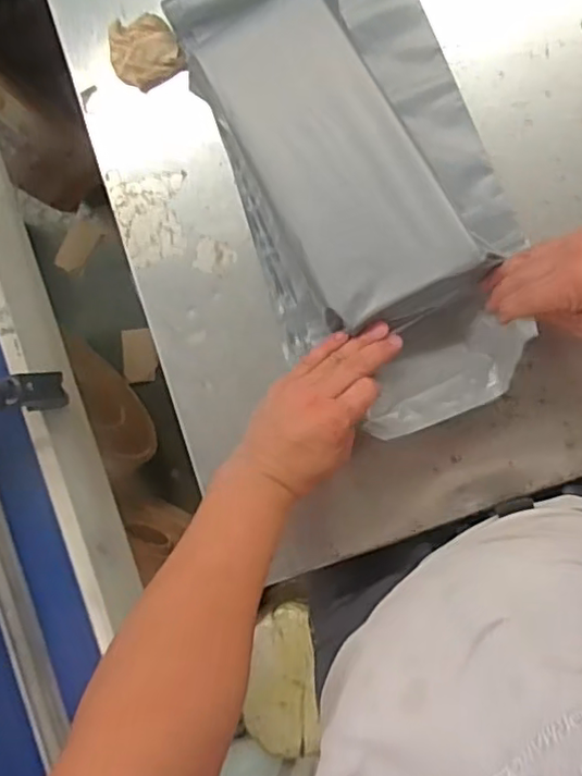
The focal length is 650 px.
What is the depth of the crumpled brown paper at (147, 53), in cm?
70.4
